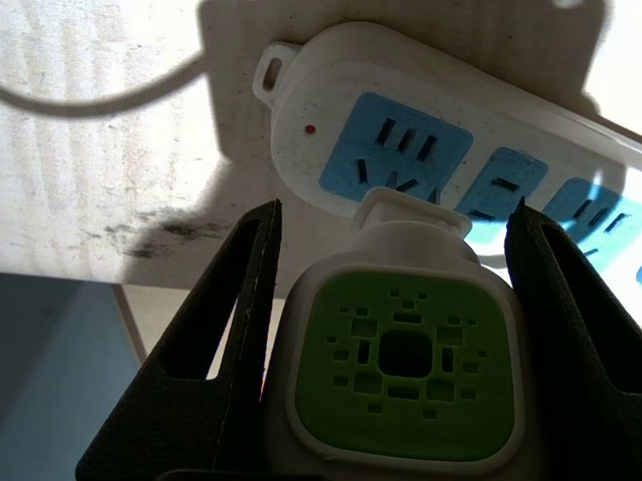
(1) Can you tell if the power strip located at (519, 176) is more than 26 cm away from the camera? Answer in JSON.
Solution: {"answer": false}
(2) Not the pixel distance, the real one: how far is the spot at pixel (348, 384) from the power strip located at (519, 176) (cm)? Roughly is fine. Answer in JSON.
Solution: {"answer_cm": 10}
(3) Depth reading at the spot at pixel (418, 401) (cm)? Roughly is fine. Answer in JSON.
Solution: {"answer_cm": 8}
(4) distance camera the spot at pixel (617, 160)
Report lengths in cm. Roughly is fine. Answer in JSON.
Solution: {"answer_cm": 15}
